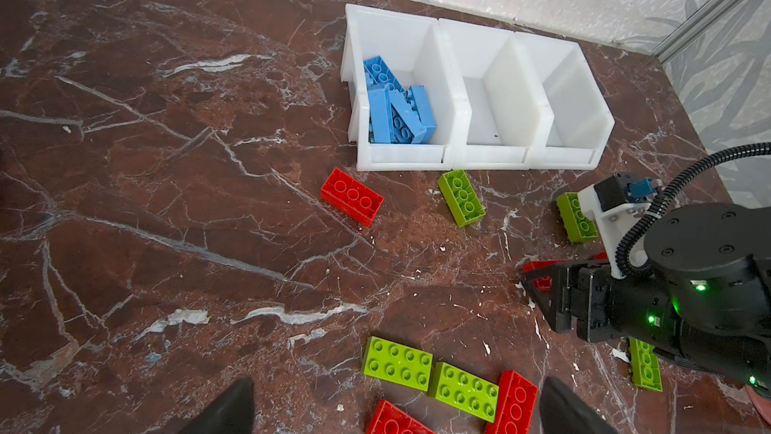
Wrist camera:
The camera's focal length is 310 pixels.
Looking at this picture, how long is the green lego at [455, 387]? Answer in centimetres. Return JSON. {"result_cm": 6.8}
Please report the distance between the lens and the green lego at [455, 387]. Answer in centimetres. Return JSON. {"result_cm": 30.3}
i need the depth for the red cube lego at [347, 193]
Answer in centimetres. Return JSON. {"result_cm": 34.2}
